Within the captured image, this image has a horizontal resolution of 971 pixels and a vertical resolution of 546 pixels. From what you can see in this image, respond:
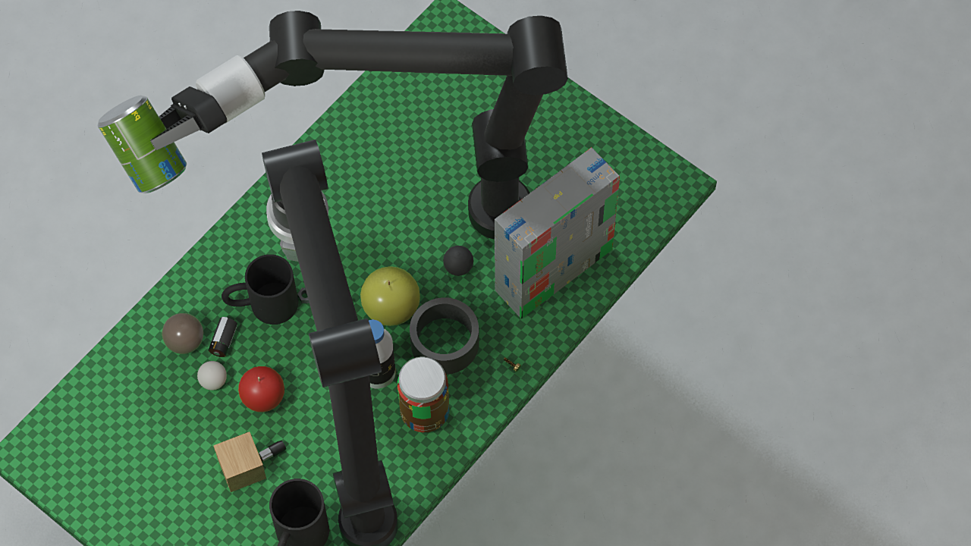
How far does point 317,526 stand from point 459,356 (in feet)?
1.039

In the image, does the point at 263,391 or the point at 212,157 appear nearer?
the point at 263,391

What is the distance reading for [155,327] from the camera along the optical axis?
3107 millimetres

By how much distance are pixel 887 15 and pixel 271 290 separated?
155.8 centimetres

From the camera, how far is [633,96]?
13.410ft

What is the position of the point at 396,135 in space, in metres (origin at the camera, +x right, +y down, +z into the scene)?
(-0.130, -0.200, 3.239)

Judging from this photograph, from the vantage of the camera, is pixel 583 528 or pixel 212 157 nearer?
pixel 583 528

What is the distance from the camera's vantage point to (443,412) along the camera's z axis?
2.999 meters

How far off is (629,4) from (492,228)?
115.9 cm

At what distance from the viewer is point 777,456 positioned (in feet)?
12.394

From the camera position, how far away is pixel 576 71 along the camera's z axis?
13.489 feet

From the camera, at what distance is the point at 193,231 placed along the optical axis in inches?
156.35

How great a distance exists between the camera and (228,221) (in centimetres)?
318.0

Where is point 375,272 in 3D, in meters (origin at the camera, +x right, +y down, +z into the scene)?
(-0.151, -0.001, 3.071)

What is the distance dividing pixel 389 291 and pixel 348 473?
39.3cm

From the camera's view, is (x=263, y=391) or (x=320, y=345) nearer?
(x=320, y=345)

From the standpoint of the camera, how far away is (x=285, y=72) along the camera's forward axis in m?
2.931
